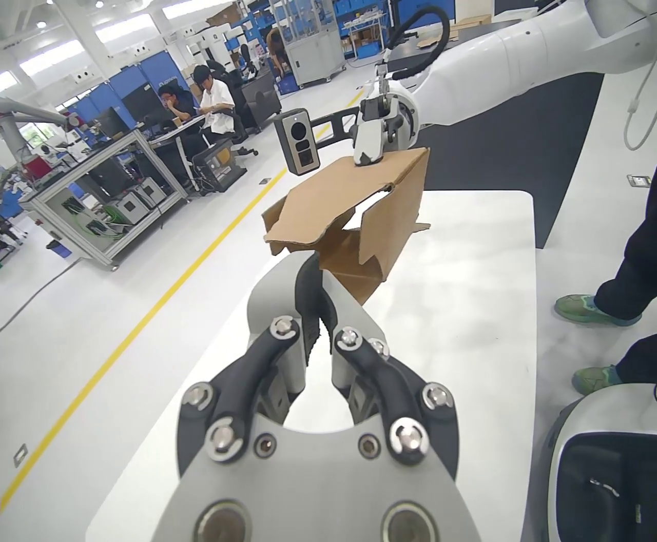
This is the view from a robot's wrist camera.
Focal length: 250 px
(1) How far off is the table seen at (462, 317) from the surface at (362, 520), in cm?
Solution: 44.2 cm.
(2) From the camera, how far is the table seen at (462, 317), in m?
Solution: 0.419 m.
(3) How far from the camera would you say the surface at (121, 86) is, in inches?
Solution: 168.2 in.
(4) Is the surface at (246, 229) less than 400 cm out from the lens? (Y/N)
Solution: Y.
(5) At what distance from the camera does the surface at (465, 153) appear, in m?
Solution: 1.024 m.
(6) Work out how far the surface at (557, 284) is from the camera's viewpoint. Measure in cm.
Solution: 105.8 cm.
